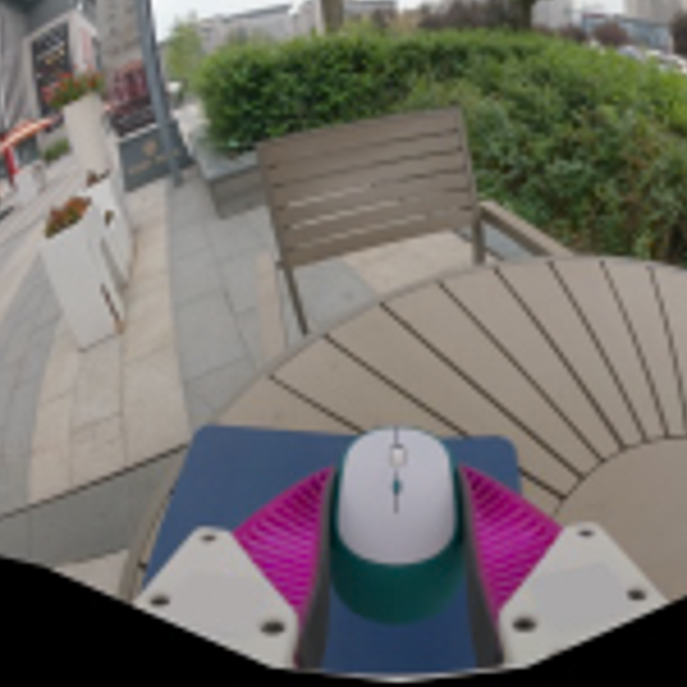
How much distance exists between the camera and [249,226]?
2.489 m

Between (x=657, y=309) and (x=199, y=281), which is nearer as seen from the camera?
(x=657, y=309)

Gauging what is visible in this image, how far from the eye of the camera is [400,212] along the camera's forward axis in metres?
0.837

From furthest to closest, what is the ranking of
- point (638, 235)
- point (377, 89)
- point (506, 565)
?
point (377, 89)
point (638, 235)
point (506, 565)

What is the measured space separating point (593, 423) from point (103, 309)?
2.096 meters

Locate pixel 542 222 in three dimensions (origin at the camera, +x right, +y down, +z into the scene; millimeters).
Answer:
(1035, -636, 1853)

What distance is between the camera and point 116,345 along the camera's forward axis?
1772 mm

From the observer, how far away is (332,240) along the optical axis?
2.733 ft

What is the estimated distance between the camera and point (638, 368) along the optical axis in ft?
0.941

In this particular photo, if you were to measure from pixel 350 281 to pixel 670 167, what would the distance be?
155.8 centimetres

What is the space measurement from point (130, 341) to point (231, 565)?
6.500 ft

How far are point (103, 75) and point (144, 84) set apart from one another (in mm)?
679

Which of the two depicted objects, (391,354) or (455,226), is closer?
(391,354)

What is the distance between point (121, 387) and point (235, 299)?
0.684 meters

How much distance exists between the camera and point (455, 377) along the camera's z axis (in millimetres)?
329

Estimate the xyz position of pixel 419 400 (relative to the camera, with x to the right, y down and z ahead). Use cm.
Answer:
(6.0, 4.7, 31.9)

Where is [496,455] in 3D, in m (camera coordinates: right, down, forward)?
(0.106, 0.081, 0.261)

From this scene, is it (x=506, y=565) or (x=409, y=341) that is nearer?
(x=506, y=565)

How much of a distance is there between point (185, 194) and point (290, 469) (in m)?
3.782

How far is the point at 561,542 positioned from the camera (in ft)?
0.281

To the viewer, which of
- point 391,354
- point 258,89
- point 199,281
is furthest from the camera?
point 258,89

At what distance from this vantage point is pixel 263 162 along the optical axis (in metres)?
0.760

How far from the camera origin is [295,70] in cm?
251.9
